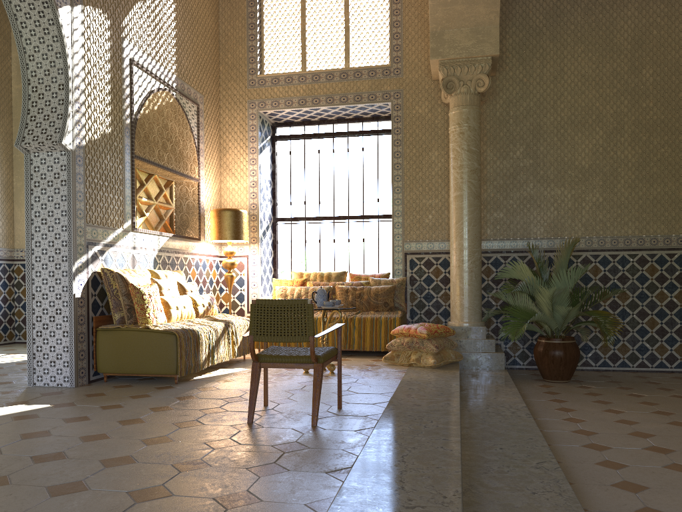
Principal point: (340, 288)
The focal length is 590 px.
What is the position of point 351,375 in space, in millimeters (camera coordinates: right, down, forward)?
(150, 1262, 8595)

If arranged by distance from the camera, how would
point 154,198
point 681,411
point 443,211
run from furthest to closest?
point 443,211 → point 154,198 → point 681,411

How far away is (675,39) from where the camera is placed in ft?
35.6

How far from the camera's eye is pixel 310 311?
5.64 meters

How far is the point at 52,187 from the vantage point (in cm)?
776

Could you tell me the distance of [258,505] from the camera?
3.61 m

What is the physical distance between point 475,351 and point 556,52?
5924 mm

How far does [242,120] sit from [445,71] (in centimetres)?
441

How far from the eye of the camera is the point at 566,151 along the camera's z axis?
36.9 ft

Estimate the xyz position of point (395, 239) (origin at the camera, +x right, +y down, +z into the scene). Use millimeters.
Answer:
(1095, -1007, 11891)

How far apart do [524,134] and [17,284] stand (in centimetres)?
1159

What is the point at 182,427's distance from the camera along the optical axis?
5574 mm

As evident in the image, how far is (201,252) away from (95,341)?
3.86m

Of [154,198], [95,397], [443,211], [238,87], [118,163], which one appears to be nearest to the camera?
[95,397]

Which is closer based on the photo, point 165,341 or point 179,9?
point 165,341

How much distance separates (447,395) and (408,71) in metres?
7.33

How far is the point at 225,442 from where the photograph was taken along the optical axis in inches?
199

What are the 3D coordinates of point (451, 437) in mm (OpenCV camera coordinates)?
(970, 1301, 5190)

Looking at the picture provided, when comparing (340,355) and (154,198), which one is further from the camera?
(154,198)

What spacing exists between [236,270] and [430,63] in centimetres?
565

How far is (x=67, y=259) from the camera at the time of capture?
25.3ft

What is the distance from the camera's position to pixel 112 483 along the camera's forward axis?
4028 millimetres
